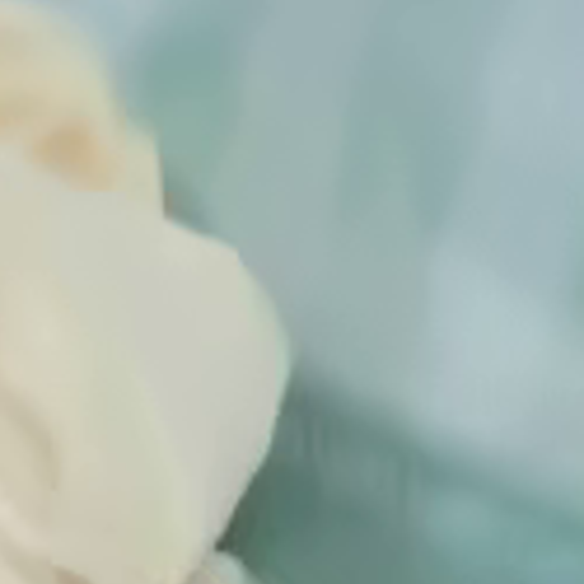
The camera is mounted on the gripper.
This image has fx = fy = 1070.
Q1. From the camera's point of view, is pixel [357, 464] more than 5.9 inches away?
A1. Yes

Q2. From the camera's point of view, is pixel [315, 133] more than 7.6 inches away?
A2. Yes

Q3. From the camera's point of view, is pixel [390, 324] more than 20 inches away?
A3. No

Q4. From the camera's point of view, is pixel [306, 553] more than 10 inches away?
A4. Yes

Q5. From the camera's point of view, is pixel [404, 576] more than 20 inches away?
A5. No

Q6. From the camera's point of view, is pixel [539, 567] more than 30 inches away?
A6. No

